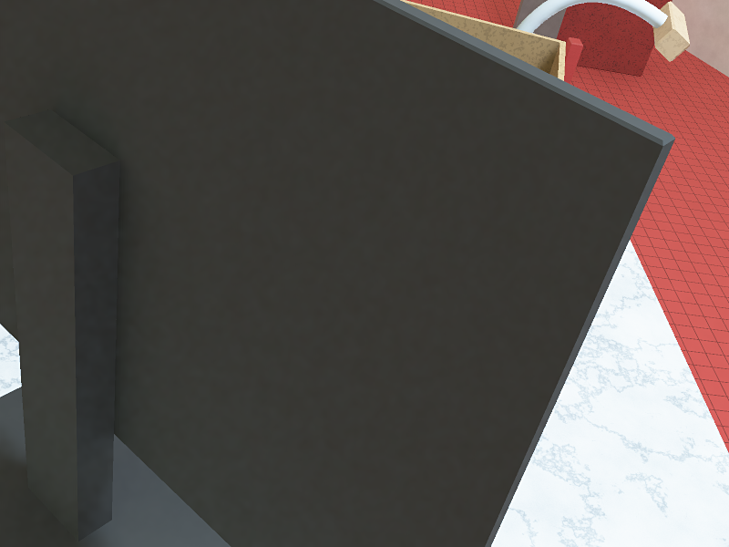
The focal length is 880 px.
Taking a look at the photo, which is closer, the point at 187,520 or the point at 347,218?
the point at 347,218

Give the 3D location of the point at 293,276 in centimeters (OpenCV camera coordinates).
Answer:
(-2.9, 0.1, 35.6)

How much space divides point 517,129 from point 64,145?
0.775ft

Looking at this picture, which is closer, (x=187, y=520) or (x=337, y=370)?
(x=337, y=370)

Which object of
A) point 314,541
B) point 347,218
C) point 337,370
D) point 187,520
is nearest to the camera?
point 347,218

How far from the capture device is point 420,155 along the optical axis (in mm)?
289

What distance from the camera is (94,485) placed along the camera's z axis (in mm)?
531

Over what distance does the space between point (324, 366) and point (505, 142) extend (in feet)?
0.456

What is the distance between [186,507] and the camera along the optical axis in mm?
586

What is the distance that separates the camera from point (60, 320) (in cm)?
45.2

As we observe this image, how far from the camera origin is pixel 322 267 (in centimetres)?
34.3

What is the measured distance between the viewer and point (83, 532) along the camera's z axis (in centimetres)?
55.0

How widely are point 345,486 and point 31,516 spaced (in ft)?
0.899

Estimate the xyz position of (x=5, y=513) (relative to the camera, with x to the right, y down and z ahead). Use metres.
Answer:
(-0.227, 0.152, 0.557)

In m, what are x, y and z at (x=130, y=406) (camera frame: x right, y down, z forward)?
(-0.131, 0.074, 0.494)

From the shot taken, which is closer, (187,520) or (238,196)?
(238,196)

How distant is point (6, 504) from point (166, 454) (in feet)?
0.486

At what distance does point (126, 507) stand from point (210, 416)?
0.178m

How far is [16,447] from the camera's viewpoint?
1.964ft

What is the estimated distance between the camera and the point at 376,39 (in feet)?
0.931

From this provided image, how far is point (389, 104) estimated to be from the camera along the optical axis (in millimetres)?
290

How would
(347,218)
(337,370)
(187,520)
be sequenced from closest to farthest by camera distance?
(347,218)
(337,370)
(187,520)

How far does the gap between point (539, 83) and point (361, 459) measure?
0.609 ft
